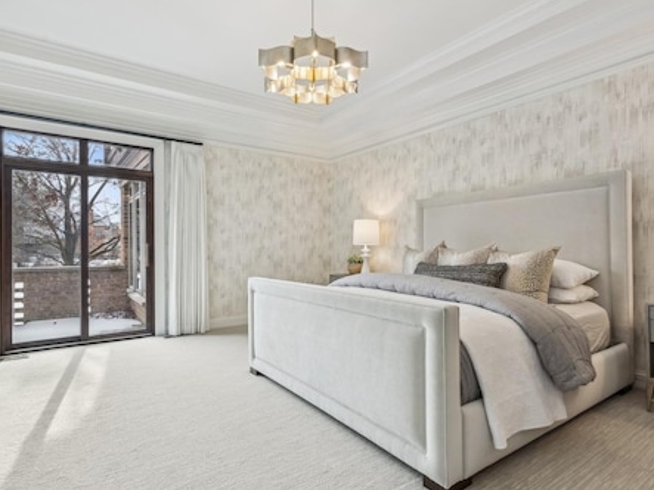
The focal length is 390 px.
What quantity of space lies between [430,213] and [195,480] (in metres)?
3.31

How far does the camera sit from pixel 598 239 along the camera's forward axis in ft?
9.65

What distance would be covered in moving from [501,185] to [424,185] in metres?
0.91

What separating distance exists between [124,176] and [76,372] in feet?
7.06

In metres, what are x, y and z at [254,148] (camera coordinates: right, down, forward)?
(-0.95, -1.26, 5.11)

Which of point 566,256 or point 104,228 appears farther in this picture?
point 104,228

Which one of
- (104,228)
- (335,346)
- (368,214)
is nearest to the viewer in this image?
(335,346)

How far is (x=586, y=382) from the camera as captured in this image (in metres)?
1.96

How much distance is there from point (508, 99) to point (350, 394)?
9.85 feet

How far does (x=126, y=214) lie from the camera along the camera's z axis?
14.3ft

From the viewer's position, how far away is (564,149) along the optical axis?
327cm

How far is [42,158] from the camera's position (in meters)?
3.87

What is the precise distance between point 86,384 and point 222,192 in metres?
2.67

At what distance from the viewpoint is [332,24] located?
3.02 meters

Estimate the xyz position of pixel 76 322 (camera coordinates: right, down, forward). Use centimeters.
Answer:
(-265, 82, 409)

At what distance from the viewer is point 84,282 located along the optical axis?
4.07m

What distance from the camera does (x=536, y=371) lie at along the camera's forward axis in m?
1.91

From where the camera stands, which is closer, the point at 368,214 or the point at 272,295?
the point at 272,295

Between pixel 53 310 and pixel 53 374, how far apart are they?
1.16 m

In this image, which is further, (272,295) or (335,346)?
(272,295)

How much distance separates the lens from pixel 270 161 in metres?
5.25

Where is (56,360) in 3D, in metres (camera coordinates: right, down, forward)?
(-2.40, 1.03, 3.43)

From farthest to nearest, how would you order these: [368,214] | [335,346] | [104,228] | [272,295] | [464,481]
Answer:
[368,214] → [104,228] → [272,295] → [335,346] → [464,481]
